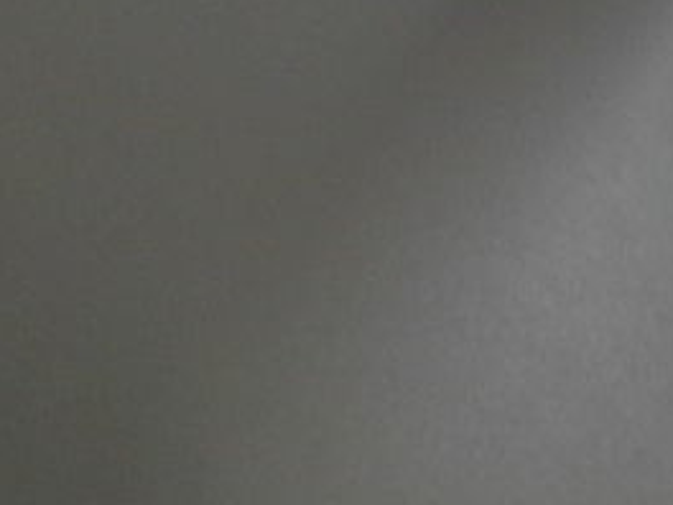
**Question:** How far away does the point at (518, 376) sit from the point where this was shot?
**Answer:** Depth: 323 millimeters.

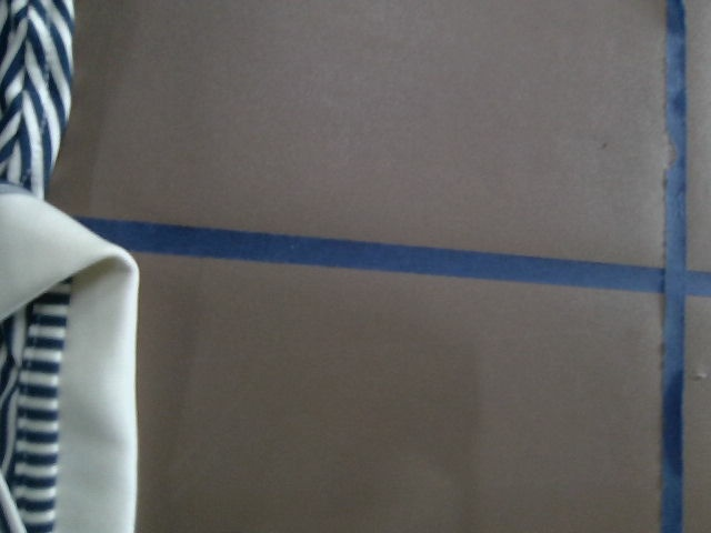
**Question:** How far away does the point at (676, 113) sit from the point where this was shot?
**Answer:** Depth: 216 millimeters.

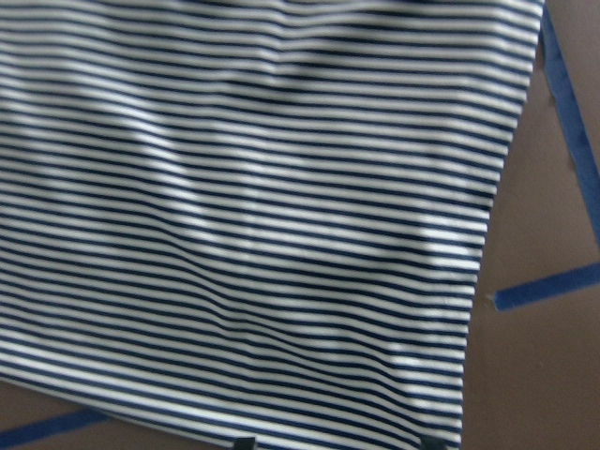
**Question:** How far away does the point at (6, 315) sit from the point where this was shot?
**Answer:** Depth: 248 millimeters.

